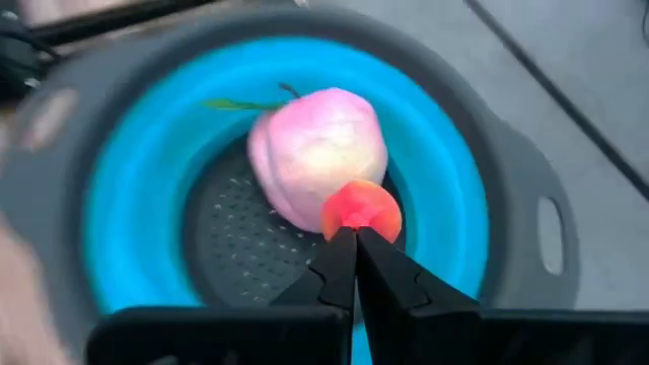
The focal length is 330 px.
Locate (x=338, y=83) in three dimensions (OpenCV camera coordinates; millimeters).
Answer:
(8, -58, 191)

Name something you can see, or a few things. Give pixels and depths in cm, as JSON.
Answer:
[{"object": "pale pink fruit", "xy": [316, 152], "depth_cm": 15.5}, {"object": "small red-orange fruit", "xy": [361, 211], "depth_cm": 11.6}]

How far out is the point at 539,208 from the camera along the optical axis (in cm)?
14.7

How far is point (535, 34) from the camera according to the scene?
1.642 feet

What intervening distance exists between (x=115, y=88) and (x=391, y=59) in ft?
0.456

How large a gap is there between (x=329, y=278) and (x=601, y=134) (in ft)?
1.791

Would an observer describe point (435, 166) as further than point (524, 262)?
Yes

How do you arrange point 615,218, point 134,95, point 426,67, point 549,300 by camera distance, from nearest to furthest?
1. point 549,300
2. point 134,95
3. point 426,67
4. point 615,218

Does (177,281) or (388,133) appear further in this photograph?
(388,133)

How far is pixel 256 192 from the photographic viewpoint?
0.698ft

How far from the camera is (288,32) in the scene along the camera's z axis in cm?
18.1

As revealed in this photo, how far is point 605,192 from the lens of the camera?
0.413 metres

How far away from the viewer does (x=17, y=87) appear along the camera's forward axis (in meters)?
0.353

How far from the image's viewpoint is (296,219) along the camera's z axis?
17.0 cm

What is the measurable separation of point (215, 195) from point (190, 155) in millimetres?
32

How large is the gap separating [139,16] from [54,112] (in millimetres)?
353

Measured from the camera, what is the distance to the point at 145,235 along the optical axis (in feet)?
0.516

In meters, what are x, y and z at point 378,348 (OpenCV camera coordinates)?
(0.013, 0.039, 0.078)
